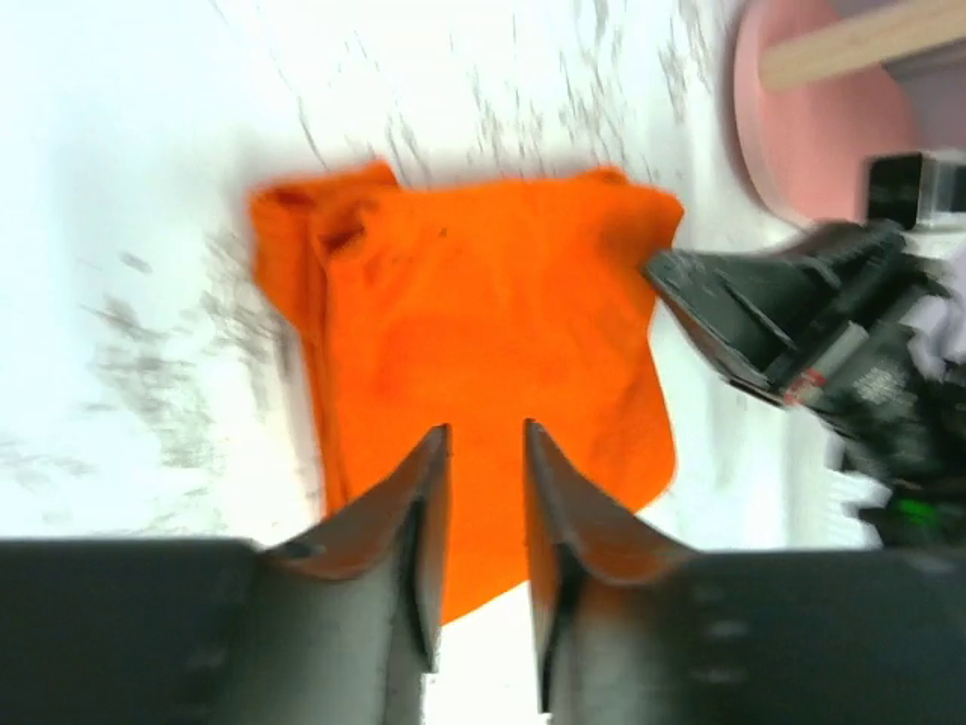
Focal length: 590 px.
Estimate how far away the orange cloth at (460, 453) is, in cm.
25.0
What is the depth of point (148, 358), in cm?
20.5
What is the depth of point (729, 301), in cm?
27.9
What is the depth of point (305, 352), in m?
0.237
